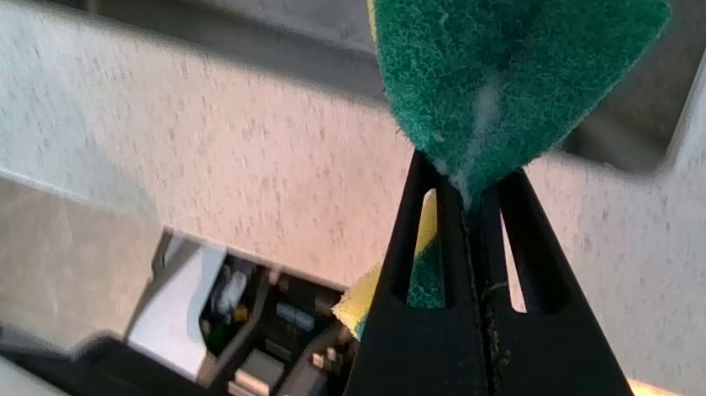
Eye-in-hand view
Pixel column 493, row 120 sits 4 inches from the camera.
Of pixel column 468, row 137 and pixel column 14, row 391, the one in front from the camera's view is pixel column 468, row 137.
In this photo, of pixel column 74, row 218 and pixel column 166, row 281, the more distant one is pixel column 74, row 218.
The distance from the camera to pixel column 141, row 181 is 13 inches.
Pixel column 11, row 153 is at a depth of 13 inches.
